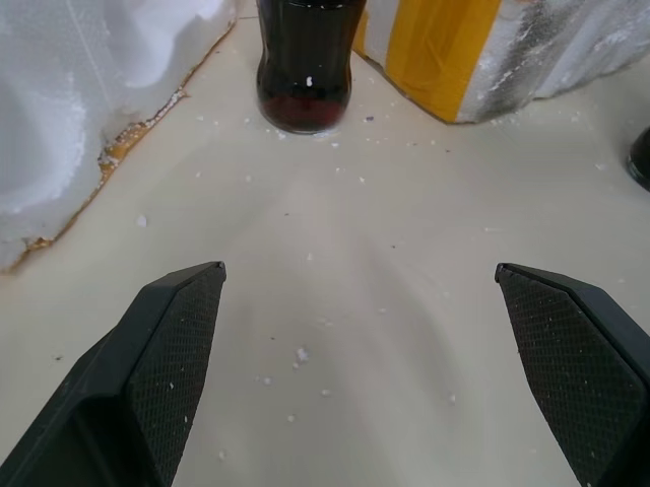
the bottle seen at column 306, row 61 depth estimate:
20.9 centimetres
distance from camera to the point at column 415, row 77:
25.2 centimetres
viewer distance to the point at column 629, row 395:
6.0 centimetres
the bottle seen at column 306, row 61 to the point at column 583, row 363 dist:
19.0 centimetres
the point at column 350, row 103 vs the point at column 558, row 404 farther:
The point at column 350, row 103
